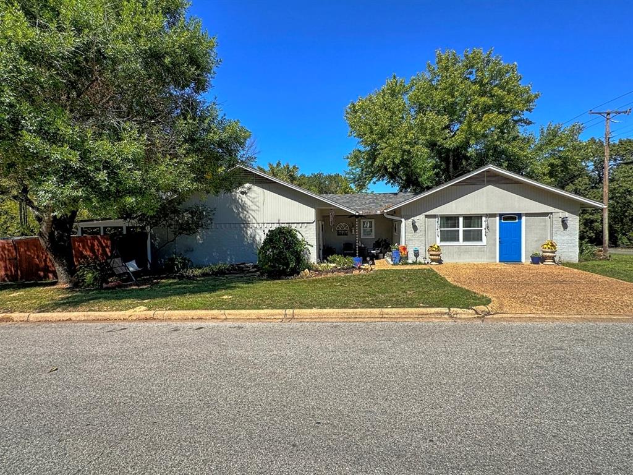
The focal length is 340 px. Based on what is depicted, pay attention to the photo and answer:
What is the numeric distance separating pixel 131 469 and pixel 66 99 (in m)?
7.95

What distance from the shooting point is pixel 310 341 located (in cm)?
500

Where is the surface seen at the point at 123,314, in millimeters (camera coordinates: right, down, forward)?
(-3738, 1489, 6590)

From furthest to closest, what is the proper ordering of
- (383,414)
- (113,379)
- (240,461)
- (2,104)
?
(2,104)
(113,379)
(383,414)
(240,461)

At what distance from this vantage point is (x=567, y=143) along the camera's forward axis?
24.3m

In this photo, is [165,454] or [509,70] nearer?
[165,454]

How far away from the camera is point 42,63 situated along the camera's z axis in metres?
6.45

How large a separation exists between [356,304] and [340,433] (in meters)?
4.24

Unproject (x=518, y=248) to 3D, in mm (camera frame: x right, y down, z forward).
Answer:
(8802, 472, 14852)

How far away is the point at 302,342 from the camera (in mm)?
4949

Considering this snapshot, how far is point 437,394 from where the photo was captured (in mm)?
3369

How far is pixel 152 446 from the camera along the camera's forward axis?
2.63 meters

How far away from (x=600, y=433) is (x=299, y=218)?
12.4 meters

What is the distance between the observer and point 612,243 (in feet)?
111

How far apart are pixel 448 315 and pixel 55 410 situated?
226 inches

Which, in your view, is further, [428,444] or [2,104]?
[2,104]

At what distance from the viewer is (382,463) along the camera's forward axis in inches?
94.1

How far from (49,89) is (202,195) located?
5.21 metres

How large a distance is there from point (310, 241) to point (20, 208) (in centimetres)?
1899

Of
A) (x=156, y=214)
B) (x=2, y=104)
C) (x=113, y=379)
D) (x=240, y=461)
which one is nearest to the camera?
(x=240, y=461)

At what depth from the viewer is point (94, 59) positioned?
7.10m

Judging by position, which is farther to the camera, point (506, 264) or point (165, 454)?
point (506, 264)

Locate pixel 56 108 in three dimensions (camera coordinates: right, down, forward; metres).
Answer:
(-4.97, -2.46, 6.51)
